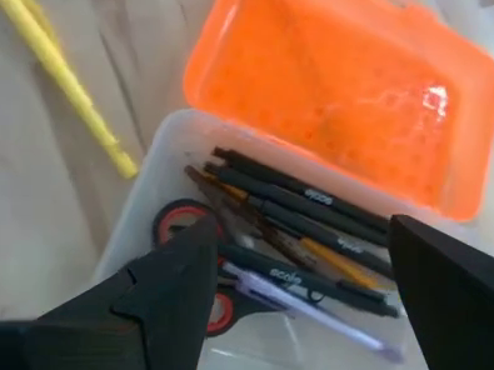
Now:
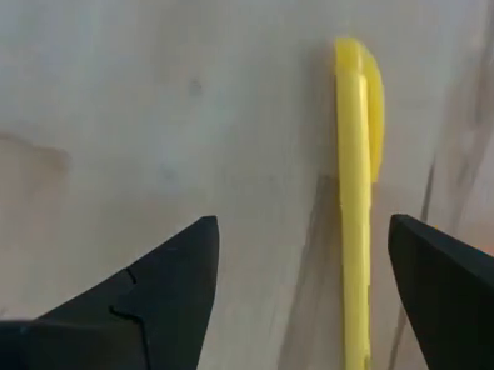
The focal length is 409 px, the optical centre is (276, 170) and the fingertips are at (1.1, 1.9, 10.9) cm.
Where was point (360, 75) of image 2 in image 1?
out of view
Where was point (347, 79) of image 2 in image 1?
[6, 0]
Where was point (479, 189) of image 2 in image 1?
[135, 27]
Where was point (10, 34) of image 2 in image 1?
out of view
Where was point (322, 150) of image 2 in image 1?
[20, 50]
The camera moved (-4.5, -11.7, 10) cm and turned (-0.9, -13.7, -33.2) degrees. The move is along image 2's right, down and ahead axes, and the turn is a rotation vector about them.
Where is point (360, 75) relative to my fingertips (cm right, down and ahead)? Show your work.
Same point in image 1: out of view, so can't triangulate
Depth ≈ 14.4 cm
Right of the camera = (x − centre x) × depth / focal length = (360 − 276) × 14.4 / 409 = 3.0 cm
Down from the camera = (y − centre y) × depth / focal length = (75 − 170) × 14.4 / 409 = -3.3 cm
From the fingertips = (right, down, depth) − fingertips = (3.0, -3.3, 14.4) − (1.1, 1.9, 10.9) = (1.9, -5.2, 3.5) cm
Would closing now pinch that exact spot? no
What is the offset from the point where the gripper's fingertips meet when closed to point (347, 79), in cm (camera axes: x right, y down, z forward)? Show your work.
Same point in image 1: (6, 0)
Lens distortion: small
With the camera's turn undone = (6, 0) rotated by (0.9, 13.7, 33.2) degrees = (245, -77)
Disparity in y = -77 − 79 = -156 px
Pixels from centre = -77 − 170 = -247 px
Depth = (focal length × move down − pixels from centre × move ahead) / disparity = (409 × (-11.7) − (-247) × 10) / (-156) = (-4785.3 − (-2470)) / (-156) = -2315.3 / (-156) = 14.8 cm
Right of the camera = (x − centre x) × depth / focal length = (347 − 276) × 14.8 / 409 = 2.6 cm
Down from the camera = (y − centre y) × depth / focal length = (79 − 170) × 14.8 / 409 = -3.3 cm
From the fingertips = (right, down, depth) − fingertips = (2.6, -3.3, 14.8) − (1.1, 1.9, 10.9) = (1.5, -5.2, 3.9) cm
Would closing now pinch that exact spot? no
